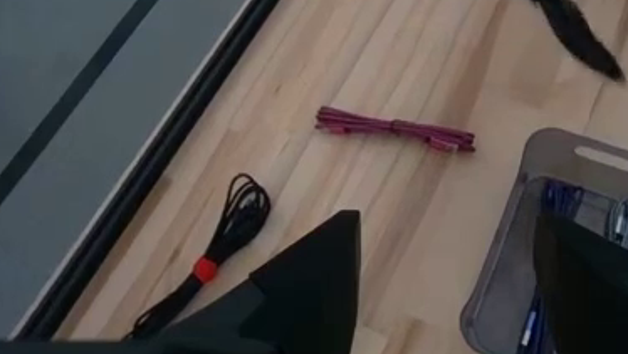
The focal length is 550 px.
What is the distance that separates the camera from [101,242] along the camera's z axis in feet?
1.95

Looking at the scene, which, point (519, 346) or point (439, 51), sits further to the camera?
point (439, 51)

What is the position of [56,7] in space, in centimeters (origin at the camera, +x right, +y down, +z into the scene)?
(-94.7, -63.6, 216.8)

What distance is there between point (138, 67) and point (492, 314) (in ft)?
5.70

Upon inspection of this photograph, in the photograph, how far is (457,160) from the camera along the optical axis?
0.54m

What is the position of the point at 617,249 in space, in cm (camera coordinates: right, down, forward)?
(4.9, 1.2, 8.2)

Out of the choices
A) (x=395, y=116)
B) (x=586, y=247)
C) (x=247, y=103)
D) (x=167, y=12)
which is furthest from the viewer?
(x=167, y=12)

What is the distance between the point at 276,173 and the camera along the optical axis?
58.3 centimetres

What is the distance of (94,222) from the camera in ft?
1.98

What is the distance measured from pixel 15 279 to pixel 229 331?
189.7 centimetres

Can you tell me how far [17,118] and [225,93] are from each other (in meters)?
1.62

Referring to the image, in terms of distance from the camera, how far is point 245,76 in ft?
2.11

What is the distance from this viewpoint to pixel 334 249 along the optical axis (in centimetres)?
8.7

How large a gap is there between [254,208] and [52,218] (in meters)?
1.43

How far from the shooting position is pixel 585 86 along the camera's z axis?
53.2 centimetres

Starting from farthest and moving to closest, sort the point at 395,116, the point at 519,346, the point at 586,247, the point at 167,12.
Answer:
the point at 167,12
the point at 395,116
the point at 519,346
the point at 586,247

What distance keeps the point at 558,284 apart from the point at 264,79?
57.0 centimetres

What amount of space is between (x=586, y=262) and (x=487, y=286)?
43.1 cm

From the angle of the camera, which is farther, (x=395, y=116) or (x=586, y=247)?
(x=395, y=116)

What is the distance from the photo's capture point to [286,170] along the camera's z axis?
1.907 ft

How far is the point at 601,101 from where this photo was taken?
521 millimetres

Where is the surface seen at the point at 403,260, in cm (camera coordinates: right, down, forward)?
(8.6, 7.9, 51.3)

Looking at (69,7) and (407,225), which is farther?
(69,7)
